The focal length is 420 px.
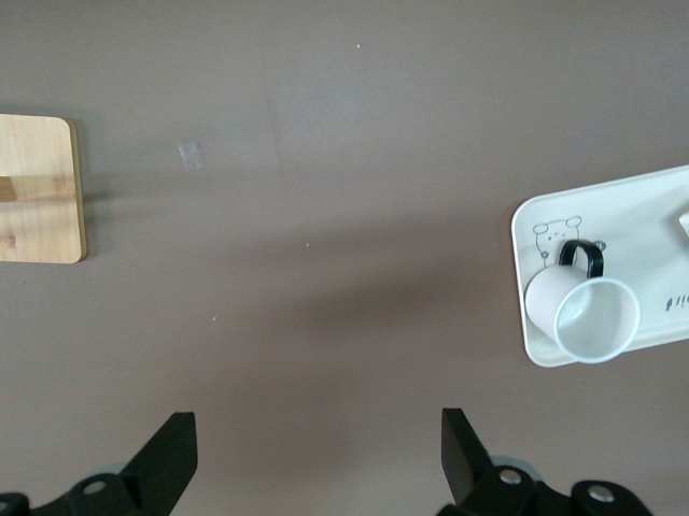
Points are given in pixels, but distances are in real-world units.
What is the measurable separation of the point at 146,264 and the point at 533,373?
49.7 cm

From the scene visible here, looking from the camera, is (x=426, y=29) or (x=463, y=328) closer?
(x=426, y=29)

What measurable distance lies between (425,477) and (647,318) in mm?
356

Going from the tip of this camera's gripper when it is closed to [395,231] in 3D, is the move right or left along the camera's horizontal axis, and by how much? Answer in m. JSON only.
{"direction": "right", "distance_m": 0.066}

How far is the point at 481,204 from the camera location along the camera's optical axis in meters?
0.48

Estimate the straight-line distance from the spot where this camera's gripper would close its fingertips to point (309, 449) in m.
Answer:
0.42

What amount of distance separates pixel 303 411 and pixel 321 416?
0.03 metres

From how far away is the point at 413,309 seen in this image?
509 mm

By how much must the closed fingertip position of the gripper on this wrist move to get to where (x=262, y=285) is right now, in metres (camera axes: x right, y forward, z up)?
(-0.091, 0.330, 0.035)

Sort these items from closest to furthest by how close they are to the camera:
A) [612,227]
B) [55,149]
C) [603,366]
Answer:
[55,149] < [612,227] < [603,366]

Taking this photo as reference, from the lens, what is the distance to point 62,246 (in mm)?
463

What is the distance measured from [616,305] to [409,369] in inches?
9.69

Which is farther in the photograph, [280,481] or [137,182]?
[280,481]

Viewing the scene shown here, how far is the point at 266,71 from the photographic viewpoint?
0.44 m

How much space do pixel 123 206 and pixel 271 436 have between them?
0.34m

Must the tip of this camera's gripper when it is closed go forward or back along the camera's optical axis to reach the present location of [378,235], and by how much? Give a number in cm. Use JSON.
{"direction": "forward", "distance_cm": 32.3}

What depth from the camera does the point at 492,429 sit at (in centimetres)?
55.2

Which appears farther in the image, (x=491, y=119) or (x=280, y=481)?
(x=280, y=481)

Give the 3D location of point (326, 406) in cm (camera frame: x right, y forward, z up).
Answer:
(-2.7, 53.2, -18.5)

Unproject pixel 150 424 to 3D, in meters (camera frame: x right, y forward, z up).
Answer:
(-0.252, 0.527, -0.206)

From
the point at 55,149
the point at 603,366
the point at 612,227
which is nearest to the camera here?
the point at 55,149

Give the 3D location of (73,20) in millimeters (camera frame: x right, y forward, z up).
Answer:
(-280, 423, 248)

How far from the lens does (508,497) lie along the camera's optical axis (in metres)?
0.10

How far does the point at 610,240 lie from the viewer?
50.2cm

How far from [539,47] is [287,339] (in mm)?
437

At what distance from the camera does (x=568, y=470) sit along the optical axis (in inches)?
22.50

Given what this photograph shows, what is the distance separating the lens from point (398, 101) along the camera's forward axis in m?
0.46
